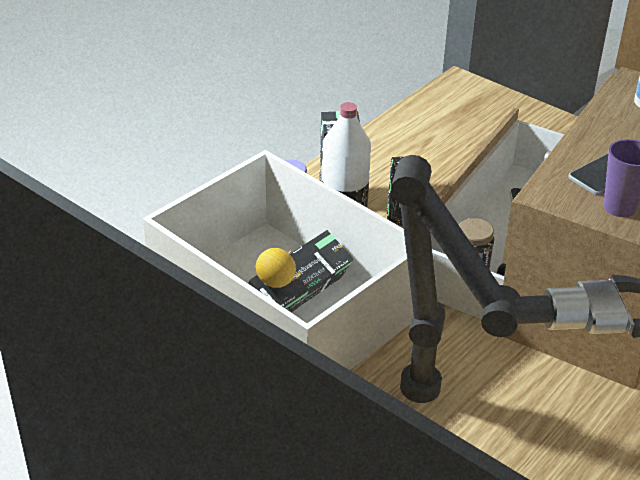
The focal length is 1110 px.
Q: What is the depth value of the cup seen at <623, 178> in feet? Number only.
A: 5.6
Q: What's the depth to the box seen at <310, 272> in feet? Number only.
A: 6.5
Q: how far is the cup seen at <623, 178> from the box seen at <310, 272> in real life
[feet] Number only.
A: 1.9
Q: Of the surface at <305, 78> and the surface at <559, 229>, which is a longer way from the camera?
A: surface at <305, 78>
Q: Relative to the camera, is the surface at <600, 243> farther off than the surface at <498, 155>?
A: no
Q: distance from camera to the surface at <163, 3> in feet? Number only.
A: 14.2
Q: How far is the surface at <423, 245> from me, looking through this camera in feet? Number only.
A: 5.4
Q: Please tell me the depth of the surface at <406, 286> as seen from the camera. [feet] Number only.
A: 6.3
